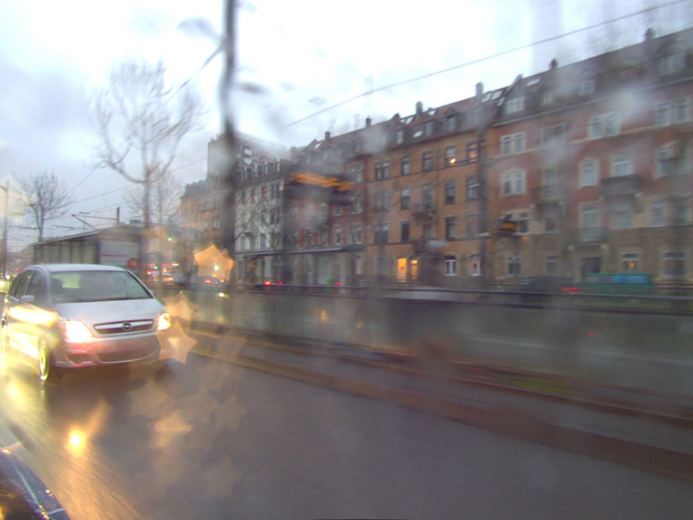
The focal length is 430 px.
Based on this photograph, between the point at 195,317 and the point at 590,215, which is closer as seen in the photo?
the point at 195,317

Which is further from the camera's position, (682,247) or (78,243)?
(78,243)

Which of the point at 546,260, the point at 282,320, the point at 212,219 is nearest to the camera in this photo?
the point at 282,320

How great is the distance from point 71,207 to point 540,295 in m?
22.4

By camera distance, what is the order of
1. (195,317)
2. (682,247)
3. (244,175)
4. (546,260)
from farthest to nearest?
(546,260), (244,175), (682,247), (195,317)

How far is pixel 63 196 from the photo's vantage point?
70.3 ft

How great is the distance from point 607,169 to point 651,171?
2.88m

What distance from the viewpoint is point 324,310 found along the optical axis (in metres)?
6.65

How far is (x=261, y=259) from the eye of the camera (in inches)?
2490

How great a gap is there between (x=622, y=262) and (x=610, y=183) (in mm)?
5828

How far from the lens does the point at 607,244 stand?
31.9 meters

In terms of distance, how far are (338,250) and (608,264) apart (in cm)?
2285

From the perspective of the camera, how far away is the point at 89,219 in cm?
4449

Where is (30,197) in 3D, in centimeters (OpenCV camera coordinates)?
(-1561, -300, 2200)

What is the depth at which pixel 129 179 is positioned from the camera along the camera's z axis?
13.1 metres

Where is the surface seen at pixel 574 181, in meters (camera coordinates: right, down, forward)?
(18.29, -6.09, 33.94)

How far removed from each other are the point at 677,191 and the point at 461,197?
93.1ft

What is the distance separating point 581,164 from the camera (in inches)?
1326

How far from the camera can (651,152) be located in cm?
3038

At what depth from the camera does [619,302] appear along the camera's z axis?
1455 centimetres

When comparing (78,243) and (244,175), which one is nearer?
(78,243)

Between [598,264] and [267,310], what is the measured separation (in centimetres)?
3376

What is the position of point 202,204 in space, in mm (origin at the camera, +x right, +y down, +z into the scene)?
(-24713, -9291, 75624)
